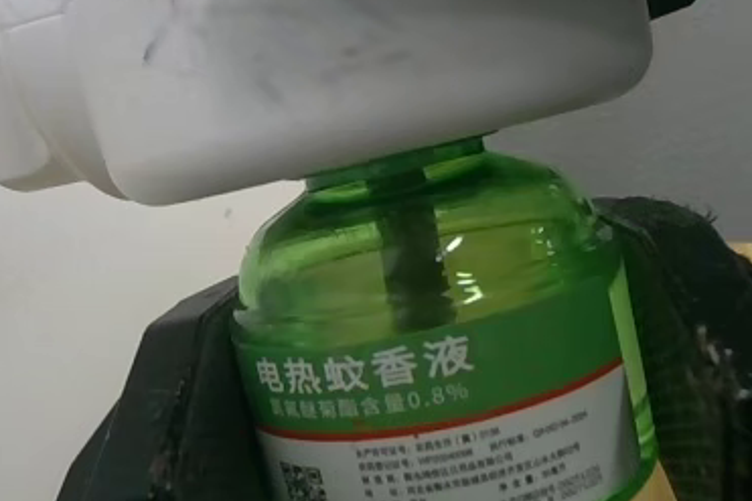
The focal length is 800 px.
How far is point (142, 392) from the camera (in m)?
0.074
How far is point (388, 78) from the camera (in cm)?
6.1
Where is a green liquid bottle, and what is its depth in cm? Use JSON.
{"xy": [442, 370], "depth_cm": 6.9}
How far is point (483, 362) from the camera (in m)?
0.069
